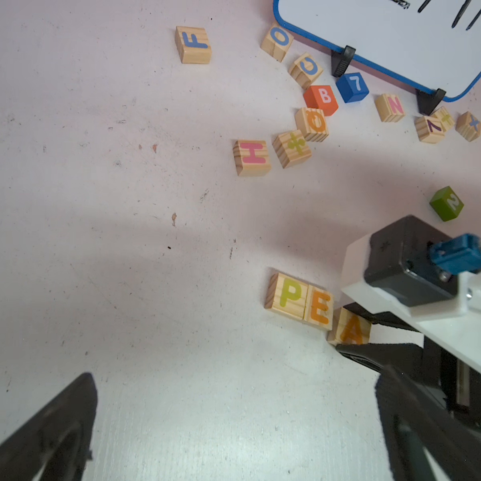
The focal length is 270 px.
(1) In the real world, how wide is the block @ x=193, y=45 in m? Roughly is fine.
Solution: 0.03 metres.
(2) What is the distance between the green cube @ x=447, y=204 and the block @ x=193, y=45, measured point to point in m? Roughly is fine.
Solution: 0.34 metres.
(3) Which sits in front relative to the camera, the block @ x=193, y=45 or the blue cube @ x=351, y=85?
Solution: The block.
